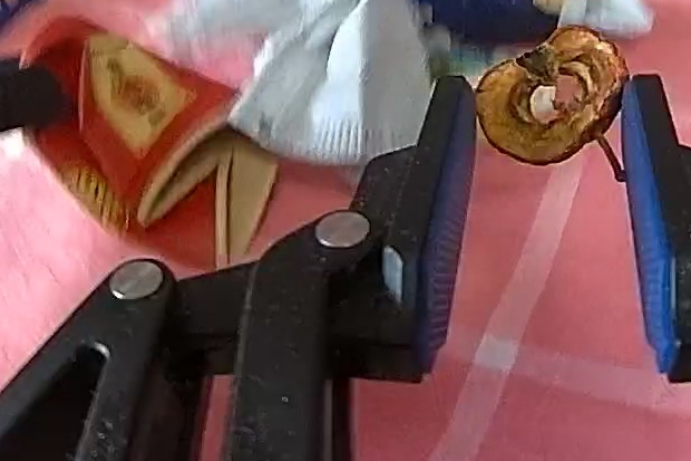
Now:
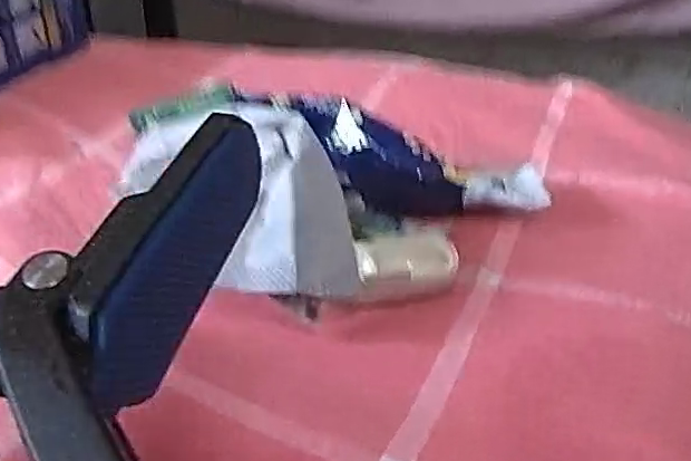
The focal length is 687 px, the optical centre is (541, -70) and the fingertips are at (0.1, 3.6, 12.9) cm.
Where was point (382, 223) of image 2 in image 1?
[470, 57]
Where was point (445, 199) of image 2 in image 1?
[537, 25]
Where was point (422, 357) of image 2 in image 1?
[521, 216]
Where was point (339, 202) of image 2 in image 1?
[414, 46]
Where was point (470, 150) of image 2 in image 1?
out of view
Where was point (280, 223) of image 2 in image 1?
[346, 75]
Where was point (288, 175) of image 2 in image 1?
[356, 20]
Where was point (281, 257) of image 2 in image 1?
[346, 112]
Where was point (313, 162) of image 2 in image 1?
[385, 2]
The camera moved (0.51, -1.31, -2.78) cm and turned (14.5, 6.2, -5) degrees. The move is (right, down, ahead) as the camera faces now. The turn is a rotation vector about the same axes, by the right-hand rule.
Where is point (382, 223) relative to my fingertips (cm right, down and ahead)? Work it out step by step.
In image 1: (470, 57)
Lens distortion: too large to triangulate
Estimated depth ≈ 27.0 cm
Right of the camera ≈ -6.8 cm
Down from the camera ≈ 12.6 cm
Offset = (right, down, depth) − fingertips = (-6.8, 12.6, 27.0) − (0.1, 3.6, 12.9) = (-6.9, 9.0, 14.1) cm
Is that point where the fingertips would close? no
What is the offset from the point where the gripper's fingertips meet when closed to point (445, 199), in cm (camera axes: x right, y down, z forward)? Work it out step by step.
In image 1: (537, 25)
Lens distortion: too large to triangulate
Estimated depth ≈ 27.9 cm
Right of the camera ≈ -4.2 cm
Down from the camera ≈ 11.6 cm
Offset = (right, down, depth) − fingertips = (-4.2, 11.6, 27.9) − (0.1, 3.6, 12.9) = (-4.3, 8.0, 15.0) cm
Is that point where the fingertips would close? no
